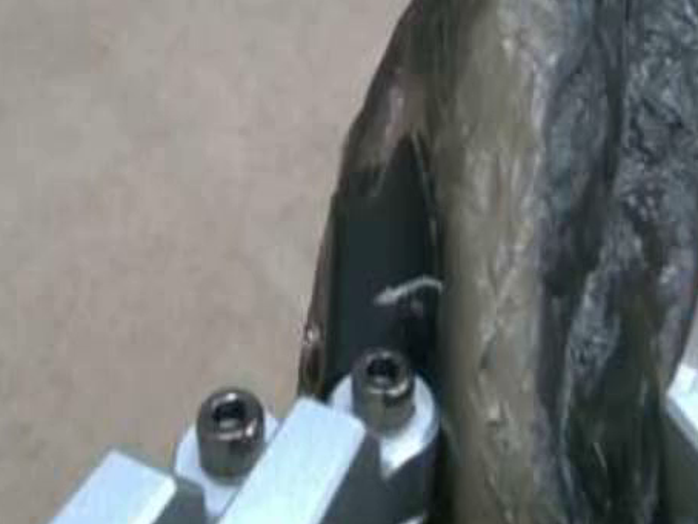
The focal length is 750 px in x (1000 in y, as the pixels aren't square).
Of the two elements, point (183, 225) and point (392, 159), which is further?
point (183, 225)

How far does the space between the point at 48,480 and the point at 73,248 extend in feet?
0.678

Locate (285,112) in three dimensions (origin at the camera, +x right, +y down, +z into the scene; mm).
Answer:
(-74, -134, 886)

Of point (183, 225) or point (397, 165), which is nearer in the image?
point (397, 165)

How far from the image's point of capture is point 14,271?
2.491 ft

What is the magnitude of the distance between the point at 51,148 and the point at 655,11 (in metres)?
0.838

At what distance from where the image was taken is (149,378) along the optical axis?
0.686 meters

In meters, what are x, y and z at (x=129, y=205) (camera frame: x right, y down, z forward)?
(-0.235, -0.047, 0.809)

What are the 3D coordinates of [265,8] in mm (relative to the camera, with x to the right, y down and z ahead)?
(-112, -261, 1011)

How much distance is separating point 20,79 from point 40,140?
10.6 centimetres

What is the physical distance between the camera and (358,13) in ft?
3.274

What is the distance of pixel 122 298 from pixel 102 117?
23.0 centimetres

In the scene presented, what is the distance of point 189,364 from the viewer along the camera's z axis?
0.693m

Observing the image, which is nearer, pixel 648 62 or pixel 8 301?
pixel 648 62

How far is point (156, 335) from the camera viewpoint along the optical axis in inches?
28.02

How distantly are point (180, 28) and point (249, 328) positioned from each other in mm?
412

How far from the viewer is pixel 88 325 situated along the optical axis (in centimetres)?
72.1

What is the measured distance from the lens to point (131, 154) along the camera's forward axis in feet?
2.798

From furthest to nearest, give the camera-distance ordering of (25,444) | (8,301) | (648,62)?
1. (8,301)
2. (25,444)
3. (648,62)

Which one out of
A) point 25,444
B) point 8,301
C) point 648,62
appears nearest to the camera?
point 648,62

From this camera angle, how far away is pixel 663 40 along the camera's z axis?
0.125 metres

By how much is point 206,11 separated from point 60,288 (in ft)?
1.288

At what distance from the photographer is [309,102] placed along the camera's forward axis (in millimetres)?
896
